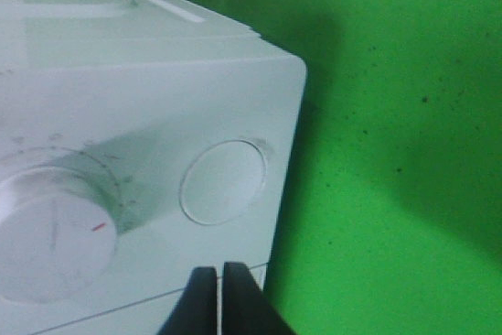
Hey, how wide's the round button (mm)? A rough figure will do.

About 36 millimeters across.

